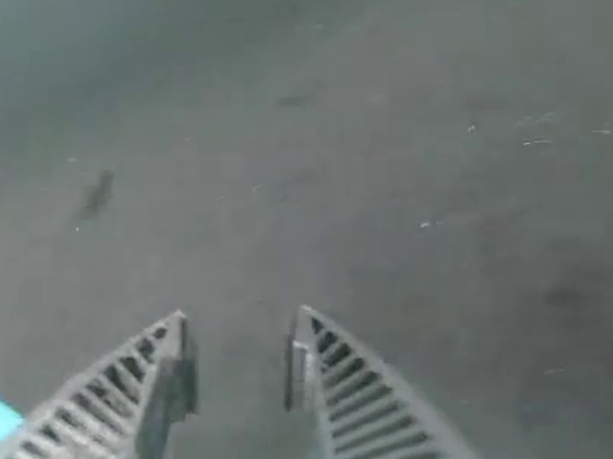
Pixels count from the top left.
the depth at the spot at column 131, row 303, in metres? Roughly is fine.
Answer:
The camera is 0.27 metres from the spot at column 131, row 303.
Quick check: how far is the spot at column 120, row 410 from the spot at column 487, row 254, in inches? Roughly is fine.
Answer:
Somewhere around 6 inches.
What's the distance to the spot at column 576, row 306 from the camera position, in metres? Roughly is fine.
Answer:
It's roughly 0.22 metres from the lens.
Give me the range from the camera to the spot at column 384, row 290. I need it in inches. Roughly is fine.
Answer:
Roughly 10 inches from the viewpoint.
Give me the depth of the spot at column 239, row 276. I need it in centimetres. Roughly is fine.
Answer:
It's 26 centimetres away.
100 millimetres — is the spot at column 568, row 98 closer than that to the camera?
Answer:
No
